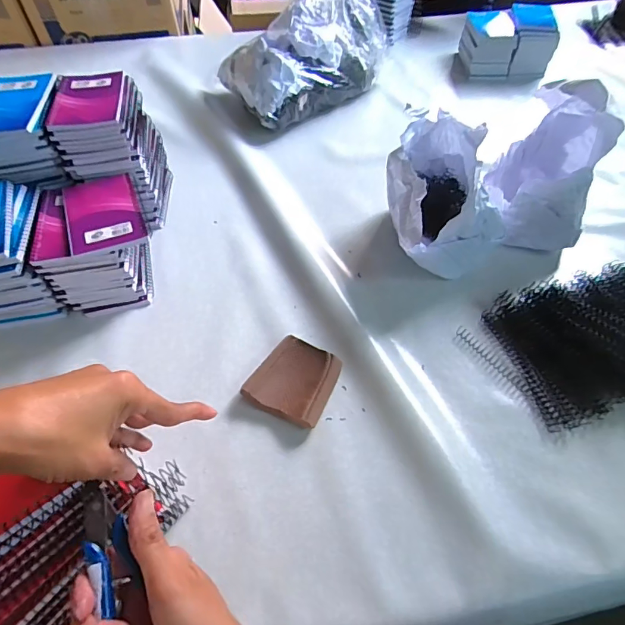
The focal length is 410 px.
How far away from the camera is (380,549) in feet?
1.214

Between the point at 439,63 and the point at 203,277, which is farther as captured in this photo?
the point at 439,63

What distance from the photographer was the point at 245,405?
0.455 m

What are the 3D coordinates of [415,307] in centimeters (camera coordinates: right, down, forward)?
(13.5, -0.7, 54.3)

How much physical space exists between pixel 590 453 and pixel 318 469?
0.906 feet

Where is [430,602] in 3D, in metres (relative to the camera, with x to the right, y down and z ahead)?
(0.099, 0.244, 0.349)

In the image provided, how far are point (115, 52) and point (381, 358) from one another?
1069mm

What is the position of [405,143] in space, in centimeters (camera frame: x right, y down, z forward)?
(12.7, -23.1, 56.8)

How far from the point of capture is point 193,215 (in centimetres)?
65.5

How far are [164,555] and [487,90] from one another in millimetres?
1028

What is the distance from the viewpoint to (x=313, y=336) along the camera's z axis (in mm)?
514

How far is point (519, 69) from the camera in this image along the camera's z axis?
905 mm

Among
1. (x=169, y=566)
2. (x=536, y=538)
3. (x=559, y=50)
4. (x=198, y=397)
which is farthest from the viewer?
(x=559, y=50)

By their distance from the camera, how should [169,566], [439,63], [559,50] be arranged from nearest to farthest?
[169,566]
[439,63]
[559,50]

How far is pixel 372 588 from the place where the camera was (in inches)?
13.66

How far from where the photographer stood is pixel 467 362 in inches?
19.29

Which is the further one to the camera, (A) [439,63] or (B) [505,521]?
(A) [439,63]

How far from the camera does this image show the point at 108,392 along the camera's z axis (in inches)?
9.48

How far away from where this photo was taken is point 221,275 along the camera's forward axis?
0.582 meters

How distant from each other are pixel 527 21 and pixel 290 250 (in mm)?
779

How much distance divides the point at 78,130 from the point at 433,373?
515 mm

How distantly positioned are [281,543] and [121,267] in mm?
346

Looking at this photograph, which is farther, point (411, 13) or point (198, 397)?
point (411, 13)
